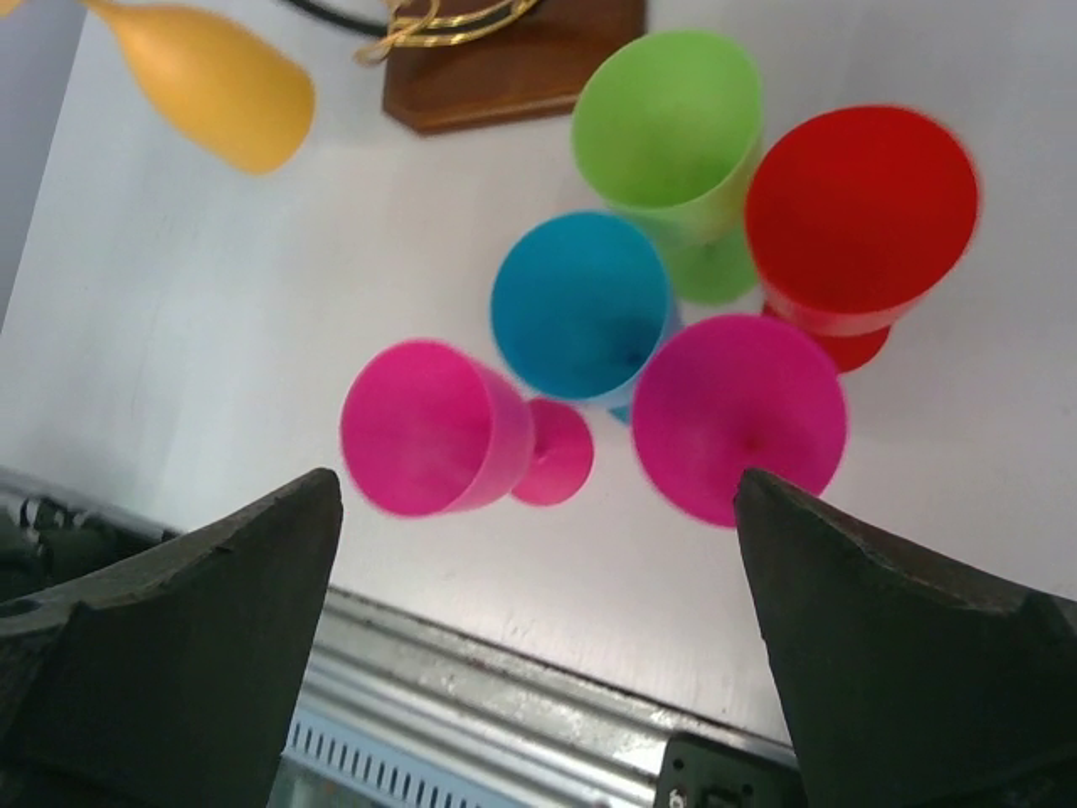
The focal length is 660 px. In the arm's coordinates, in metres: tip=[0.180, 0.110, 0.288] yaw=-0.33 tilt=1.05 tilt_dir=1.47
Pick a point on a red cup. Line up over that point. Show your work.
Red cup: at (862, 209)
Where the gripper would land: (647, 478)
Error right in the image ≈ 0.085 m
Error up in the image ≈ 0.105 m
Image right, in the arm's axes = (cos(yaw), sin(yaw)) = (cos(-0.33), sin(-0.33)) = (0.946, -0.324)
Image up, in the arm's axes = (-sin(yaw), cos(yaw)) = (0.324, 0.946)
Move = error right × image right + error up × image up = 0.085 × (0.946, -0.324) + 0.105 × (0.324, 0.946) = (0.114, 0.072) m
Goal = tip + move = (0.180, 0.110) + (0.114, 0.072) = (0.294, 0.182) m
Distance to move = √(0.114² + 0.072²) = 0.135 m
Already lined up (within 0.02 m)? 0.135 ≥ 0.02, so no
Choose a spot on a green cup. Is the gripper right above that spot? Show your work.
Green cup: at (667, 118)
Where the gripper would land: (647, 478)
Error right in the image ≈ 0.004 m
Error up in the image ≈ 0.174 m
Image right, in the arm's axes = (cos(yaw), sin(yaw)) = (cos(-0.33), sin(-0.33)) = (0.946, -0.324)
Image up, in the arm's axes = (-sin(yaw), cos(yaw)) = (0.324, 0.946)
Move = error right × image right + error up × image up = 0.004 × (0.946, -0.324) + 0.174 × (0.324, 0.946) = (0.060, 0.163) m
Goal = tip + move = (0.180, 0.110) + (0.060, 0.163) = (0.240, 0.273) m
Distance to move = √(0.060² + 0.163²) = 0.174 m
Lined up (within 0.02 m)? 0.174 ≥ 0.02, so no
